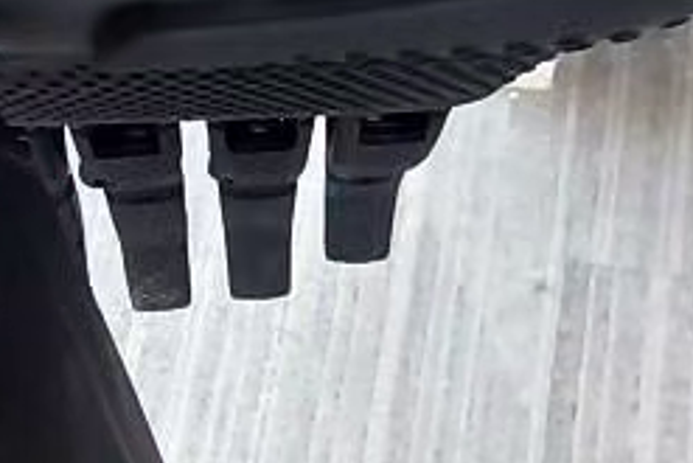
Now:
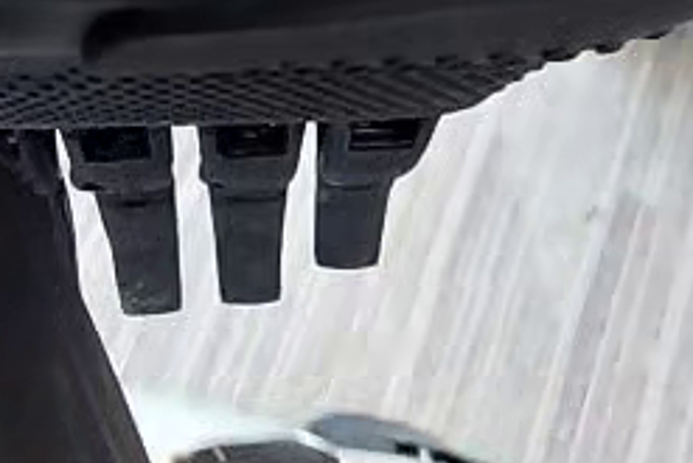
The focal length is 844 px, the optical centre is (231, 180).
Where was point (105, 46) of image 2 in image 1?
on the gripper
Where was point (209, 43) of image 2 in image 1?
on the gripper
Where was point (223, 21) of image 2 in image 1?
on the gripper
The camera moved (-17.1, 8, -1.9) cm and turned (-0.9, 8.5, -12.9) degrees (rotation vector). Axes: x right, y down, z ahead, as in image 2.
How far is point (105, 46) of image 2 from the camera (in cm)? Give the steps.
In image 1: it moves with the camera, so can't triangulate
Estimated depth ≈ 6.9 cm
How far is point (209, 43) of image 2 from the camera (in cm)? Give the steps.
In image 1: it moves with the camera, so can't triangulate
Estimated depth ≈ 7.1 cm
